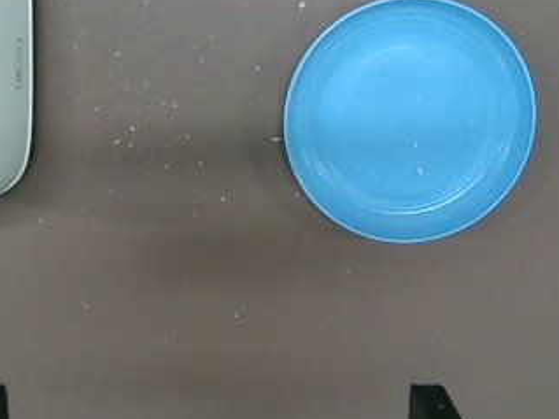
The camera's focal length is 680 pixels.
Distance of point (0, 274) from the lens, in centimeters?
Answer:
Roughly 59.3 cm.
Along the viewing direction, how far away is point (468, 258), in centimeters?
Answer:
59.6 cm, roughly.
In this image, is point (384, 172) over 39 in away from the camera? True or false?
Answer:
False.
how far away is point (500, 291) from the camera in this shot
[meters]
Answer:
The depth is 0.606 m.
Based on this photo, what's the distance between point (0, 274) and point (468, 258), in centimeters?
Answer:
They're about 40.7 cm apart.
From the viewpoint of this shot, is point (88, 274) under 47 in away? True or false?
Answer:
True.
